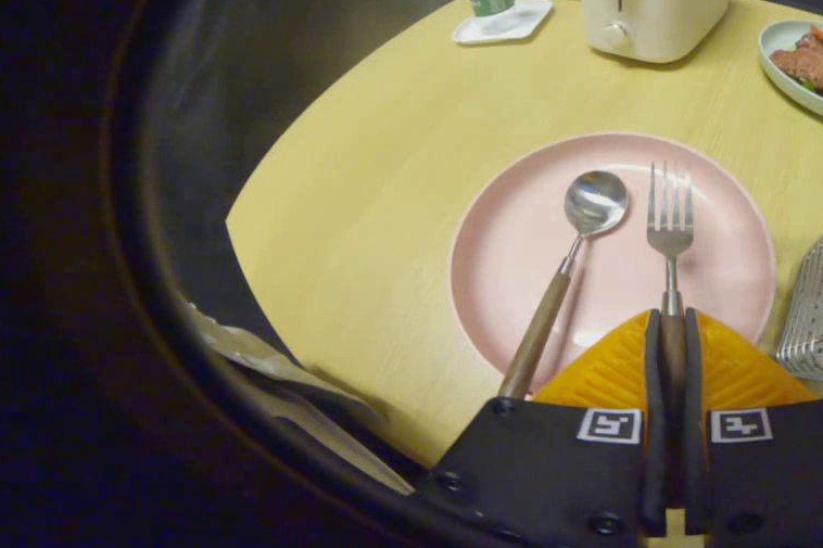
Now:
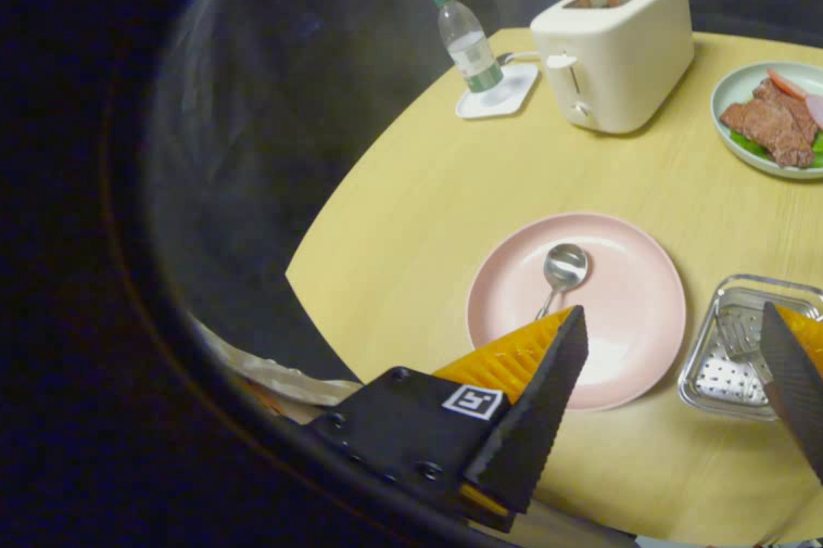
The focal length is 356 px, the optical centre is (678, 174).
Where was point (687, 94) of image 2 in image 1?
[725, 38]
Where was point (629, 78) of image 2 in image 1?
[680, 3]
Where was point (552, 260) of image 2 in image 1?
[578, 192]
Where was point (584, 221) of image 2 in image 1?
[625, 145]
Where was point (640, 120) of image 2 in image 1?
[680, 52]
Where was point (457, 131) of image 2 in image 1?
[452, 57]
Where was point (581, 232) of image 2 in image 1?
[619, 159]
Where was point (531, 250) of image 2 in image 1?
[549, 177]
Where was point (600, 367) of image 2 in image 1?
hidden
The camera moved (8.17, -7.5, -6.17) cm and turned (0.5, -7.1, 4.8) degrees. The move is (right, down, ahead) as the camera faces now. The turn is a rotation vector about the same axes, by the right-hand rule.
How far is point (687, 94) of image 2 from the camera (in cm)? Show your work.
Same point in image 1: (725, 38)
Lens distortion: too large to triangulate
Estimated depth: about 47.9 cm
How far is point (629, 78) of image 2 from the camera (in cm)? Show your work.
Same point in image 1: (680, 3)
Lens distortion: too large to triangulate
Estimated depth: about 37.2 cm
